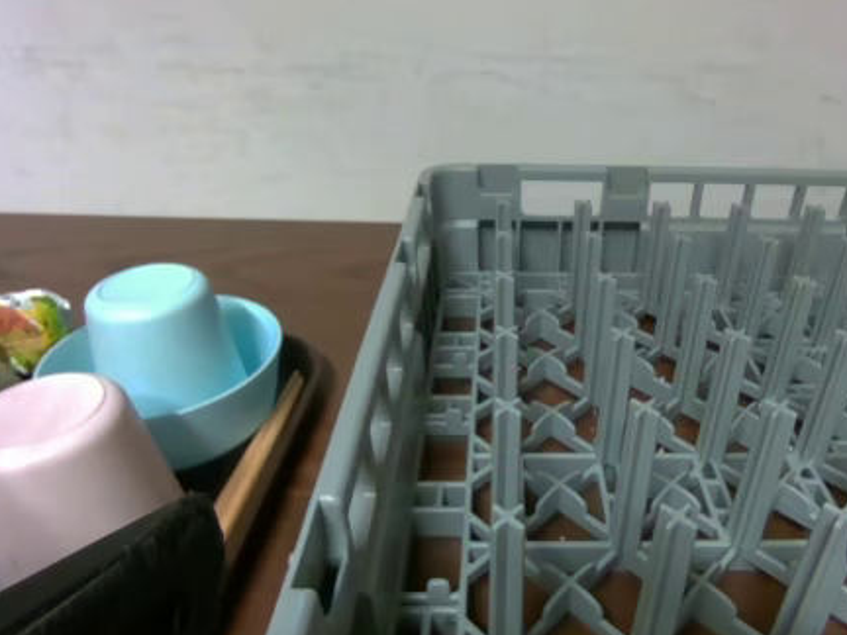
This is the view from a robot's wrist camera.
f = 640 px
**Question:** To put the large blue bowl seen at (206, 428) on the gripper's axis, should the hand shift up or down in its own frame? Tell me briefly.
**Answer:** Go down.

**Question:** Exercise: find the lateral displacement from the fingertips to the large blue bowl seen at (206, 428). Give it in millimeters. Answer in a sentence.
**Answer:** The left-right offset of the large blue bowl seen at (206, 428) with respect to the end effector is 157 millimeters to the left.

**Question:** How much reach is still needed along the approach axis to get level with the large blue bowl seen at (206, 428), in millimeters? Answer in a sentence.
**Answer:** Along where the gripper points, the separation between its tips and the large blue bowl seen at (206, 428) is 189 millimeters.

